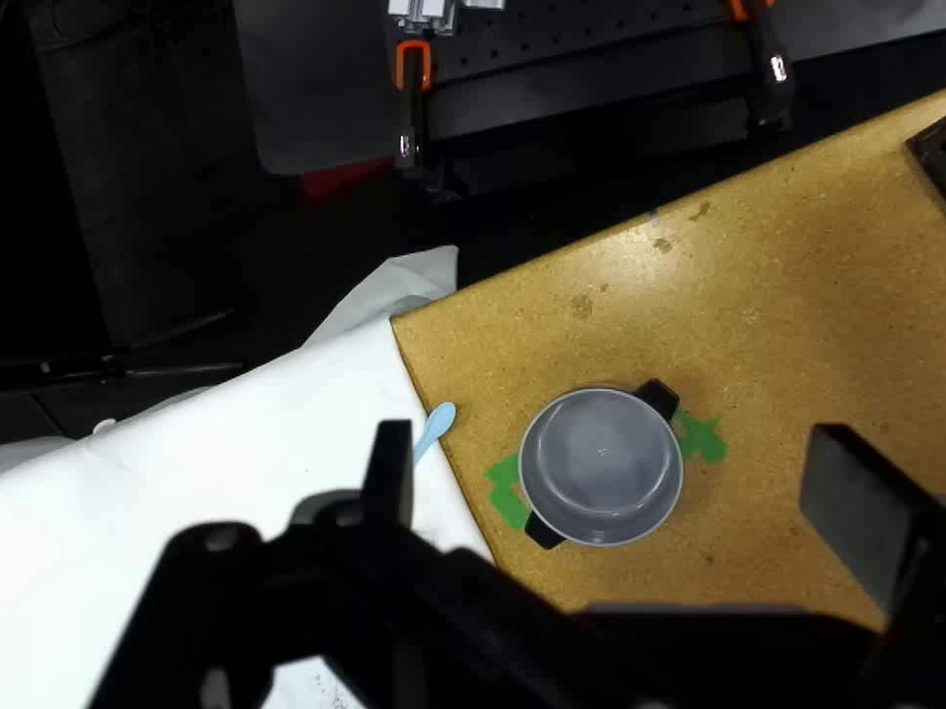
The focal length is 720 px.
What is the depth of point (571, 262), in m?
0.610
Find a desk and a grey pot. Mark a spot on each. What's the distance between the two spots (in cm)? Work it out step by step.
Desk: pixel (834, 278), depth ≈ 56.4 cm
Grey pot: pixel (597, 463), depth ≈ 61.3 cm
Gap in the image plane ≈ 23.3 cm
Depth gap = 61.3 - 56.4 = 4.9 cm
Total distance = sqrt(gap in the image plane^2 + depth gap^2) = sqrt(23.3^2 + 4.9^2) = 23.8 cm
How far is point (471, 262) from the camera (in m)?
1.413
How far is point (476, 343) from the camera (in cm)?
63.4
